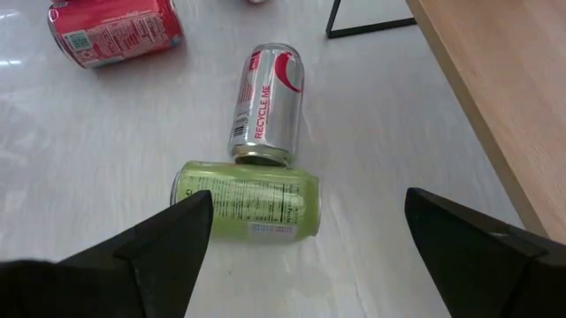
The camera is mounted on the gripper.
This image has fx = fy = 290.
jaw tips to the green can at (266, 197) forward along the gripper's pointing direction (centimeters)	10.7
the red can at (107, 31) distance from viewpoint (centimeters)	28.5
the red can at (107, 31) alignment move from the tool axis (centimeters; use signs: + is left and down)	(18.6, -7.6)
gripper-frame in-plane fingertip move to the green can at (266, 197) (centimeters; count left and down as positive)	(2.3, 5.3)
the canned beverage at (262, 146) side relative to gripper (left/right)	left
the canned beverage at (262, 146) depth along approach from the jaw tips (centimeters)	13.5
